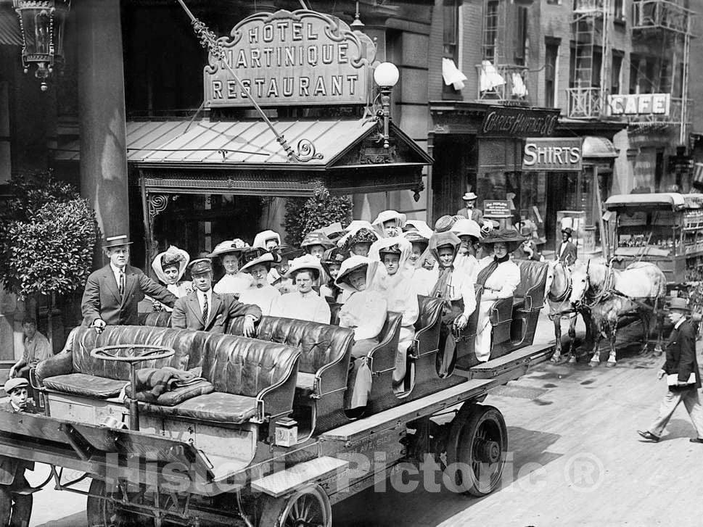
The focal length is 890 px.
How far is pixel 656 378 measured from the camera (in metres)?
13.6

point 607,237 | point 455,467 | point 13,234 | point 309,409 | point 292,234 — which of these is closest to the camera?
point 309,409

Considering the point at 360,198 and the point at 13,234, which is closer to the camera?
the point at 13,234

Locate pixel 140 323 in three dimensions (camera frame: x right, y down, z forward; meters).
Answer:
(-2.13, 0.61, 9.05)

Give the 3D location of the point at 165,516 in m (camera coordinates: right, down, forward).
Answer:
(-1.33, 1.82, 6.42)

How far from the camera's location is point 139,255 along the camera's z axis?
45.3ft

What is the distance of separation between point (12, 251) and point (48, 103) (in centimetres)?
272

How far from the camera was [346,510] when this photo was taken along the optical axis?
848 centimetres

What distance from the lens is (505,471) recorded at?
30.9 ft

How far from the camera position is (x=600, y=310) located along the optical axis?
14.6 meters

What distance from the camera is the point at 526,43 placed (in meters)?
24.6

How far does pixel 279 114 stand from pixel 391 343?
7.06 meters

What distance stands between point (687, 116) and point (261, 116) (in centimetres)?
821

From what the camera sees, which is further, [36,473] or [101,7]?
[101,7]

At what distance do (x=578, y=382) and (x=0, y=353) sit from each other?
8.27m

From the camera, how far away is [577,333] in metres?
17.1

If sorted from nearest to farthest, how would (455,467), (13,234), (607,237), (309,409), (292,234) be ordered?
(309,409) → (455,467) → (13,234) → (292,234) → (607,237)

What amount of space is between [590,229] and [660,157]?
5.60 metres

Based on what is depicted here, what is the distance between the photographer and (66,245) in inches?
427

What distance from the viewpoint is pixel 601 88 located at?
27.2 meters

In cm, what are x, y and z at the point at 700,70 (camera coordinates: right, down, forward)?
(202, -111, 516)

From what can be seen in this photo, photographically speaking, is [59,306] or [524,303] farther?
[59,306]

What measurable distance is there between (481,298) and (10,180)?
611 centimetres
